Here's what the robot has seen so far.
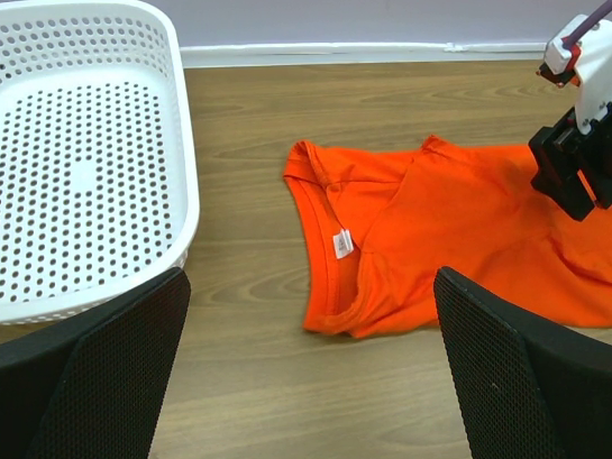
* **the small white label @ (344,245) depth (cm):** 44.1
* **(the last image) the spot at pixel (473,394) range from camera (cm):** 11.1
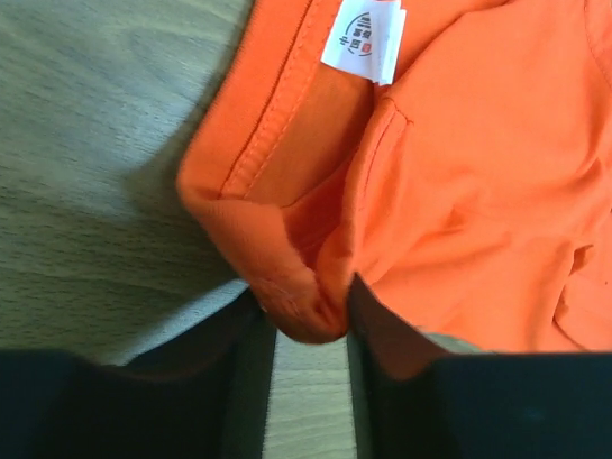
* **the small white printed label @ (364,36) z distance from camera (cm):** 14.6
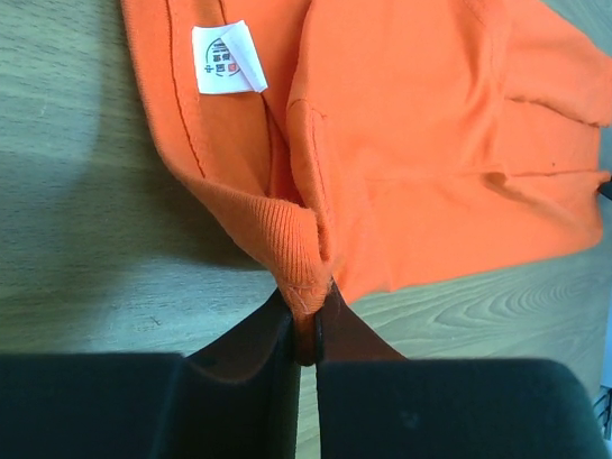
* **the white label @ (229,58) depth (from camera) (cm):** 17.4
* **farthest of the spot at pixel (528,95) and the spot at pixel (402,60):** spot at pixel (528,95)
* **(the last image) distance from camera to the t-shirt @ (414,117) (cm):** 25.9
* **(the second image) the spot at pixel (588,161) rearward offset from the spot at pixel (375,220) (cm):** 9.9
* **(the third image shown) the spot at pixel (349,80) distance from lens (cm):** 21.9
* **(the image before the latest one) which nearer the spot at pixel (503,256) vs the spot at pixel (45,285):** spot at pixel (45,285)
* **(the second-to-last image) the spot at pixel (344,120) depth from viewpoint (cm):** 15.9
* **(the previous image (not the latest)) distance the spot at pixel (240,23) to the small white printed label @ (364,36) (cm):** 4.2
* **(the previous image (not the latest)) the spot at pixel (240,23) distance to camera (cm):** 13.1
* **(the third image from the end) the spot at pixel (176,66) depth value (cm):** 42.9
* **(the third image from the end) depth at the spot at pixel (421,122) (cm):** 54.5
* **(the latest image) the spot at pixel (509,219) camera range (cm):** 37.3
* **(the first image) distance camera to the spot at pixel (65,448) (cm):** 8.4
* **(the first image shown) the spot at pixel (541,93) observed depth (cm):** 58.8
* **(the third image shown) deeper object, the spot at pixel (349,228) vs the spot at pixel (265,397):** spot at pixel (349,228)
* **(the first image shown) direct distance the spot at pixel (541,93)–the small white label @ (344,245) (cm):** 38.3
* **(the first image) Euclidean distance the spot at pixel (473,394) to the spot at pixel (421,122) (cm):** 48.0
